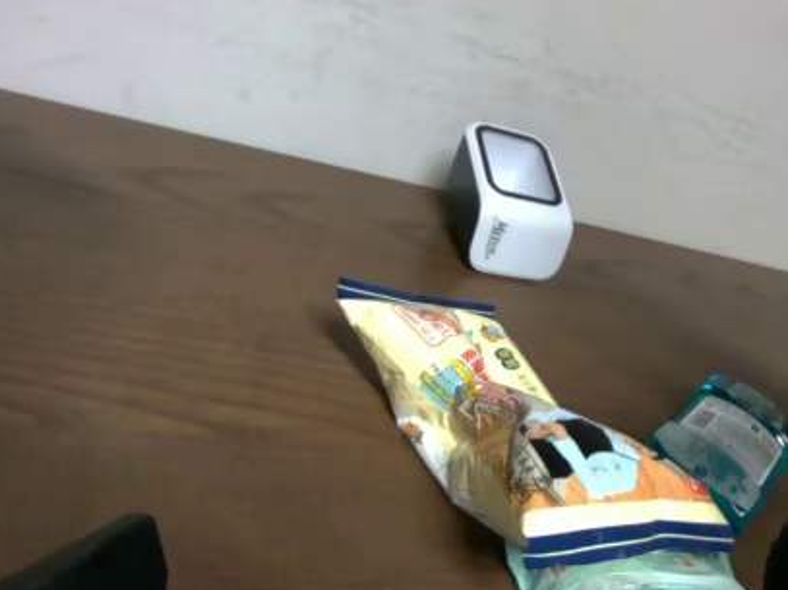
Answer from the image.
axial distance tip to the small teal packet at (734, 443):
23.9 cm
the small teal packet at (734, 443) horizontal side vs hand:
right
tool tip to the white barcode scanner along axis:
40.7 cm
the white barcode scanner offset from gripper (L/R):
3.7 cm right
